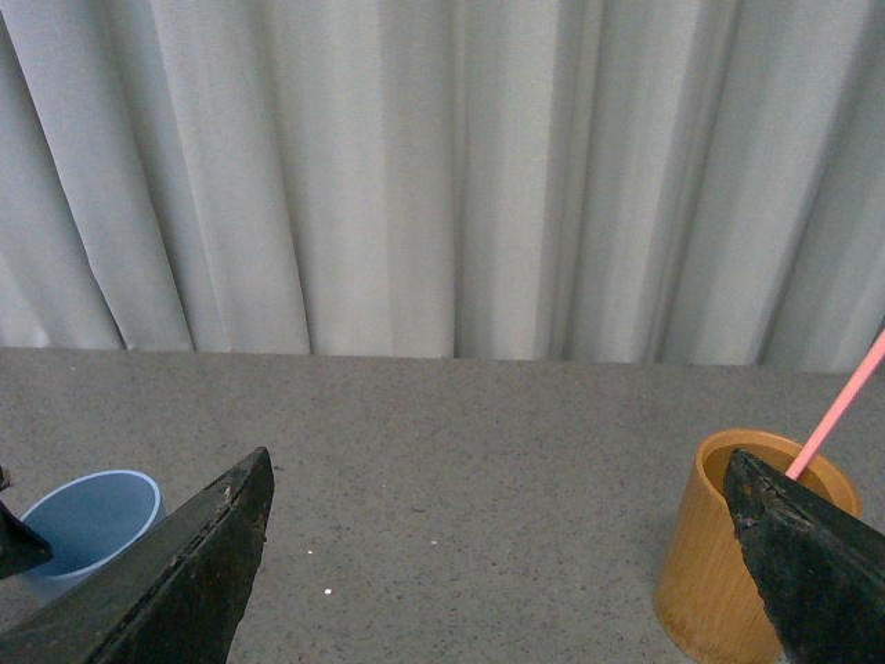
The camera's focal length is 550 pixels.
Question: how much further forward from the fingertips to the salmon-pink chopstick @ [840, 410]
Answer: roughly 157 millimeters

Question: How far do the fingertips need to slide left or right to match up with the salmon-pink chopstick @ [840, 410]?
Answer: right 203 millimeters

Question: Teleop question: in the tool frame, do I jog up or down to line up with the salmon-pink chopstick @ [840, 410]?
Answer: down

